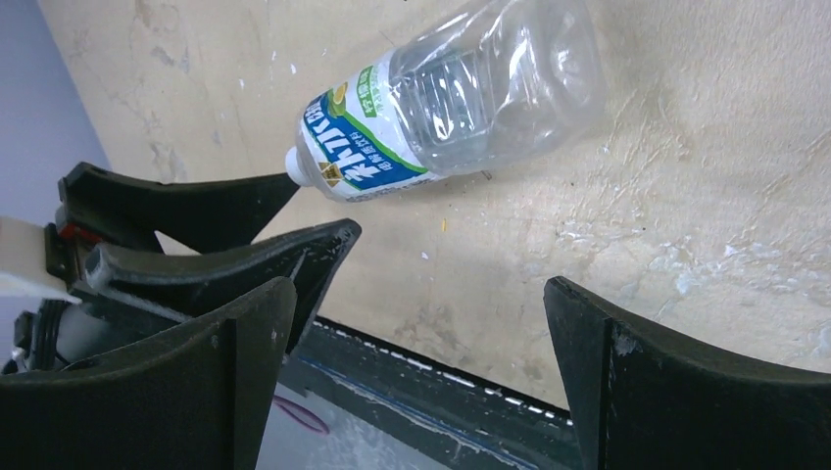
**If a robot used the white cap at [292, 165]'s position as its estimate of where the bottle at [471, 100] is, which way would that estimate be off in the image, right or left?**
left

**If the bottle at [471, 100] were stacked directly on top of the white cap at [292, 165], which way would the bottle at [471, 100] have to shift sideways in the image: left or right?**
left

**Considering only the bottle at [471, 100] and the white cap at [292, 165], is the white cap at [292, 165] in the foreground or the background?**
the background

